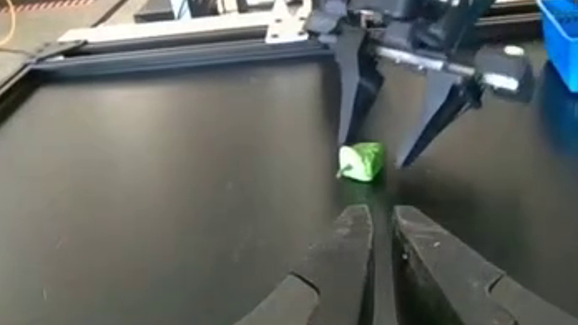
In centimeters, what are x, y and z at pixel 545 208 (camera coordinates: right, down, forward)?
(16.5, 2.9, 33.3)

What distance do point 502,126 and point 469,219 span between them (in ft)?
0.400

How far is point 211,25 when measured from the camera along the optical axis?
707mm

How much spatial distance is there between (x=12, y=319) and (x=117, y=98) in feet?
0.940

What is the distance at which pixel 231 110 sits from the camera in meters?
0.508

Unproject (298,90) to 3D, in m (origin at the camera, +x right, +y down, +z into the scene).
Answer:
(0.010, -0.070, 0.523)

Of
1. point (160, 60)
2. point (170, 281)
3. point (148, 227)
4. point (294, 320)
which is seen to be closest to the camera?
point (294, 320)

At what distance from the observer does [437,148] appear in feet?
1.333

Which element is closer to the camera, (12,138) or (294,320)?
(294,320)

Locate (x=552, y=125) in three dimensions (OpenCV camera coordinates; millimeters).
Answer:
(210, -30, 410)

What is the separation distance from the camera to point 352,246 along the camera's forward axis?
84mm

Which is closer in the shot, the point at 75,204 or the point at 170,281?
the point at 170,281

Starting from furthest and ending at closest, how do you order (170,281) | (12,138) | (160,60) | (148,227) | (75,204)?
(160,60)
(12,138)
(75,204)
(148,227)
(170,281)

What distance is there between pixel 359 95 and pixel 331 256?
1.091 ft

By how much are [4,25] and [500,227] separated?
157.55 inches

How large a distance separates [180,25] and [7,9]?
3876 millimetres

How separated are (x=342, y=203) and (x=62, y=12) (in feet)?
12.561

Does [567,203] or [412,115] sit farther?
[412,115]

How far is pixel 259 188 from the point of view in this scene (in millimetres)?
398

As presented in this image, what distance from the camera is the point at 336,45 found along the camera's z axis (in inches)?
15.95

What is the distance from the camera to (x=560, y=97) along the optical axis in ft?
1.459

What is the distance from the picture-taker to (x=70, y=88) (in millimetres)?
608

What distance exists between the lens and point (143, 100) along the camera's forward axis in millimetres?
553
